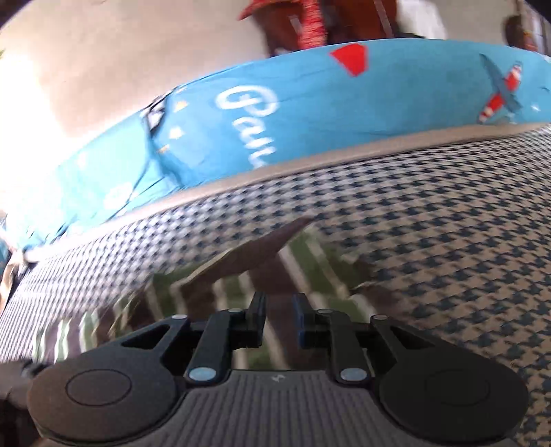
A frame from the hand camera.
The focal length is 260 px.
<question>Relative to the point at (186, 325), how far back does the point at (450, 253) sit?</question>
<answer>about 4.7 inches</answer>
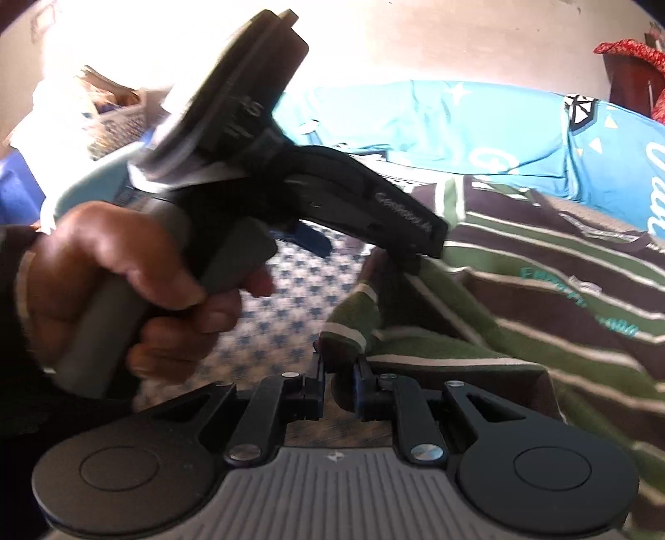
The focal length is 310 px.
<question>Relative to the point at (183, 258), how far back does the point at (458, 93) sit?</question>
<answer>about 11.3 inches</answer>
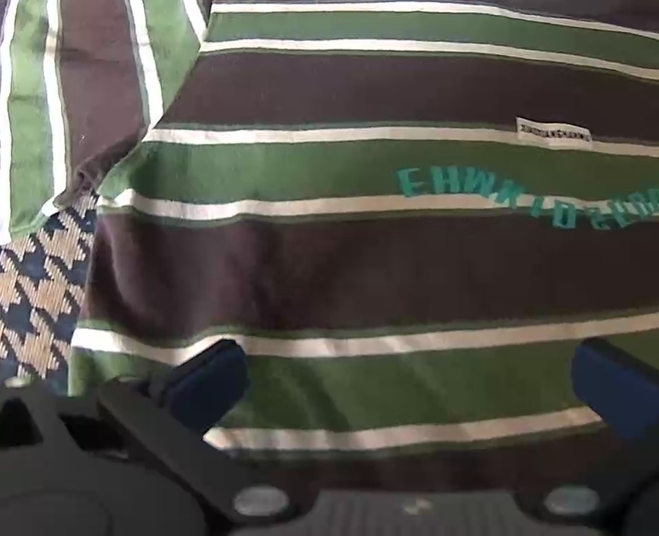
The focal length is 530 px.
<question>Relative to the point at (220, 119), how far back does the point at (640, 52) sit?</question>
<answer>about 1.2 inches</answer>
